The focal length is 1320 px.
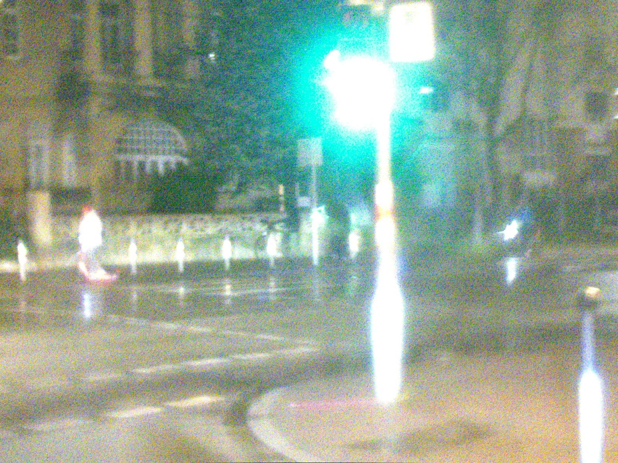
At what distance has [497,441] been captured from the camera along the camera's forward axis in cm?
869

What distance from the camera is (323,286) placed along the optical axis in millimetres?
10409

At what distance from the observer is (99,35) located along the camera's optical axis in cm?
4009

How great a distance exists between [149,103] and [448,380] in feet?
99.4

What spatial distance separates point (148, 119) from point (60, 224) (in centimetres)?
795

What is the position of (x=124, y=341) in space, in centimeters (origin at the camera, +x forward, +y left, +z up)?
(1601, 223, -133)

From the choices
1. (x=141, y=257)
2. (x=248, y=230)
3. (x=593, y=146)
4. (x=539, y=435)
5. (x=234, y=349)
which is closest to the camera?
(x=539, y=435)

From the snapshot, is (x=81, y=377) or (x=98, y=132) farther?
(x=98, y=132)

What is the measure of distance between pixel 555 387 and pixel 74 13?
32.9 m

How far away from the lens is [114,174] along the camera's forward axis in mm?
40111

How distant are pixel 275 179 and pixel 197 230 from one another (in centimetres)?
315

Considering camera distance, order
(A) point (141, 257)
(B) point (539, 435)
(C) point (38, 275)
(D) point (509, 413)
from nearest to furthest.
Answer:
(B) point (539, 435) → (D) point (509, 413) → (C) point (38, 275) → (A) point (141, 257)

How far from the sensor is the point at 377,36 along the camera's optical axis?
10350 mm

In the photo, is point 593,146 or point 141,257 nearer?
point 141,257

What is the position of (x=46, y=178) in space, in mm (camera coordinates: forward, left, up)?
(41157, 8165, 1633)

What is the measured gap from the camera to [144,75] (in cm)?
4358

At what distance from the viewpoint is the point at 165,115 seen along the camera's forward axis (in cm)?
4166

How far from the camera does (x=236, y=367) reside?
13.3 meters

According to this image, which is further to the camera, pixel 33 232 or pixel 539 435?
pixel 33 232

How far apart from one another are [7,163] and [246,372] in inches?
851

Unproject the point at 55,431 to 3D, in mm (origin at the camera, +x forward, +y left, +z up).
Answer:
(9344, 1790, -1402)

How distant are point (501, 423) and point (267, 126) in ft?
99.7

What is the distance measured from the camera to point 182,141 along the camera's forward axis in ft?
139
